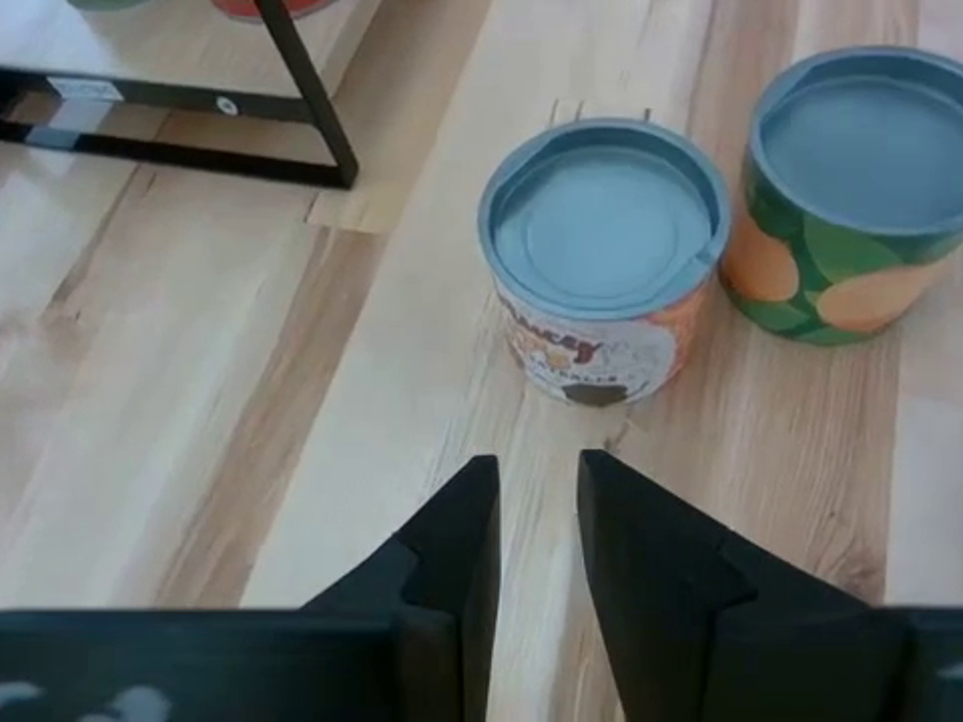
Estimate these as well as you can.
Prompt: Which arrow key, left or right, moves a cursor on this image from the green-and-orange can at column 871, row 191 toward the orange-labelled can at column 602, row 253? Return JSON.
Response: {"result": "left"}

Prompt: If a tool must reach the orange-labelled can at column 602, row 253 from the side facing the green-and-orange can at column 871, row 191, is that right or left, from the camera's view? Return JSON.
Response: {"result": "right"}

